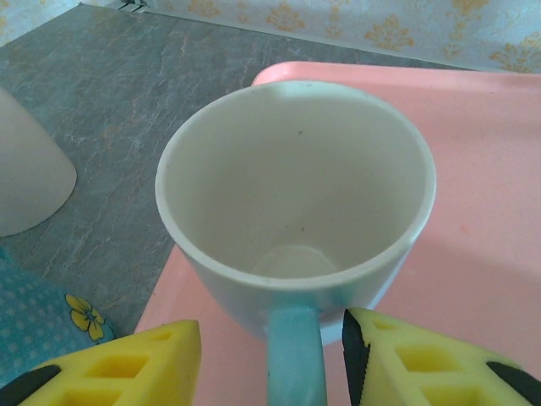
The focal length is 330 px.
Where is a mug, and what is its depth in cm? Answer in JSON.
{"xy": [296, 185], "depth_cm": 15.3}
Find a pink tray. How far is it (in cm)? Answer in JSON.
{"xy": [468, 282], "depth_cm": 17.8}
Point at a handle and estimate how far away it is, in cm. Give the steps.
Pixel: (296, 365)
Edge pixels: (267, 356), (323, 356)
Span in the image = 323 − 267 = 56 px
Physical span ≈ 1.3 cm
Distance from the camera = focal length × physical span / span in the image = 330 × 1.3 / 56 = 7.7 cm
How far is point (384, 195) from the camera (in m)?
0.123
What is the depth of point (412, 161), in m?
0.103
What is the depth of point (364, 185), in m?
0.132
